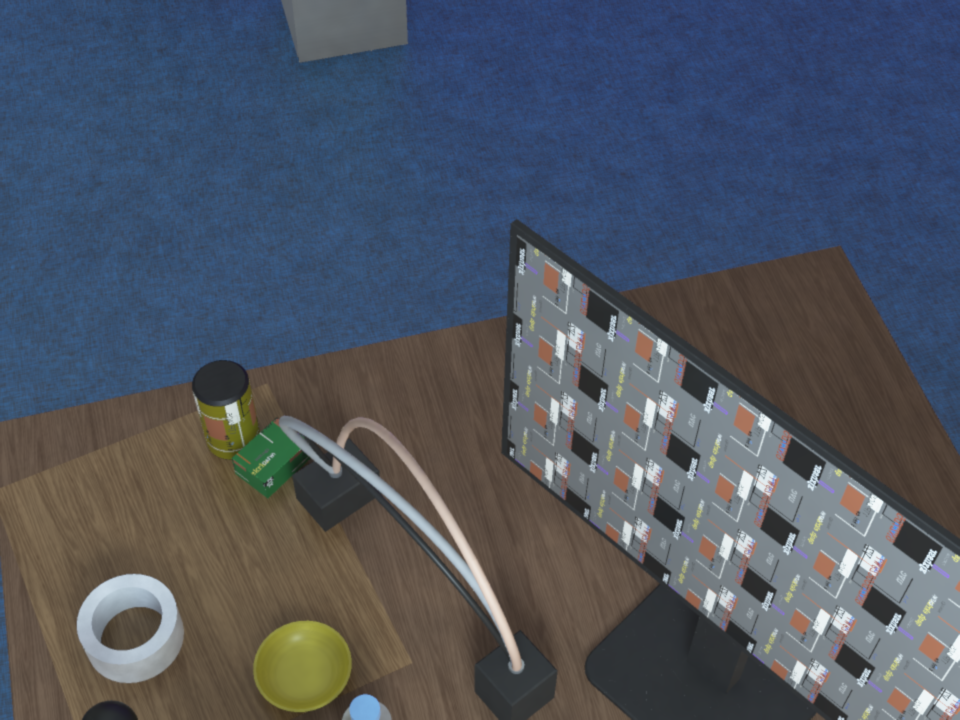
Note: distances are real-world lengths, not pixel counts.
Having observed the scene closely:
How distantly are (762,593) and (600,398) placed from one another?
0.237m

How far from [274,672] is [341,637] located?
0.082m

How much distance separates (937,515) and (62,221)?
6.716 feet

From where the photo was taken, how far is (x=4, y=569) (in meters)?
1.614

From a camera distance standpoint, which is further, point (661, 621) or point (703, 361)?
point (661, 621)

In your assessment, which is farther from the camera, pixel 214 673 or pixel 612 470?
pixel 214 673

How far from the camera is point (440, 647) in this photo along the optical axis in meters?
1.561

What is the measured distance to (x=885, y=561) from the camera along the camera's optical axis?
44.71 inches

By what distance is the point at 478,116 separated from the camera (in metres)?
3.241

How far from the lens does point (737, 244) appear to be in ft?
9.889

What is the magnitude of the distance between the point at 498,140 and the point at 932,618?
7.226ft

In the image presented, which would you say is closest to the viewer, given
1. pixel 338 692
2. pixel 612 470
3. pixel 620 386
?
pixel 620 386

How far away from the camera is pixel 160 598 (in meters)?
1.540

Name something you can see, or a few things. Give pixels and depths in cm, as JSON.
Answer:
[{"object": "can", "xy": [225, 407], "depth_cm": 161.3}, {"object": "bowl", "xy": [302, 666], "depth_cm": 154.1}]

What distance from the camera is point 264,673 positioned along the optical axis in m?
1.527

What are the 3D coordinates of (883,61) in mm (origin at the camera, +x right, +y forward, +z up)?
(968, 3368, 716)

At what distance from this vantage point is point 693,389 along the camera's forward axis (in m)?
1.192

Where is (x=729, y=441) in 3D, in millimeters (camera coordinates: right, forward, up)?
(213, 1199, -70)
